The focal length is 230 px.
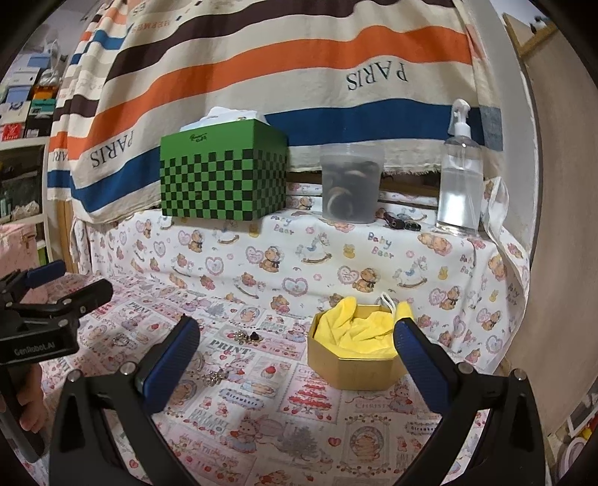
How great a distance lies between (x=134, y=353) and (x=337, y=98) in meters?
0.48

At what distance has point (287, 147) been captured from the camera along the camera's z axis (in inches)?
14.47

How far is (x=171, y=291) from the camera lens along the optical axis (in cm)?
37.3

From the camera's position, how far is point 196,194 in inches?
11.72

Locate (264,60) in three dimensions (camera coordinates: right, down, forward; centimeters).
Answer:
(-6.0, -34.1, 29.8)

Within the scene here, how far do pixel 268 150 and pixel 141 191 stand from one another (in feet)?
0.91

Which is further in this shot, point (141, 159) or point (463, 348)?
point (141, 159)

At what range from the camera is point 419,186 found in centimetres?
37.4

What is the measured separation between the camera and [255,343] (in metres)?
0.27

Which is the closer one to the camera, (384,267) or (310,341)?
(310,341)

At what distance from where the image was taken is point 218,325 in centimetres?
29.6

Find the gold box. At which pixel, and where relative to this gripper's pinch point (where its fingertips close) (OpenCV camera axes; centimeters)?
[355, 368], offset (5.2, 7.0, 5.7)

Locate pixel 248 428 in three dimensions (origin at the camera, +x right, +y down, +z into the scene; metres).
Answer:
(-0.041, 0.148, 0.147)

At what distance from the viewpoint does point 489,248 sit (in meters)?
0.23

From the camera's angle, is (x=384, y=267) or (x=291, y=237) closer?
(x=384, y=267)

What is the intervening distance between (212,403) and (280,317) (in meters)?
0.17

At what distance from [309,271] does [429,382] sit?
0.25m

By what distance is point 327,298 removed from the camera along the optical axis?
12.41 inches
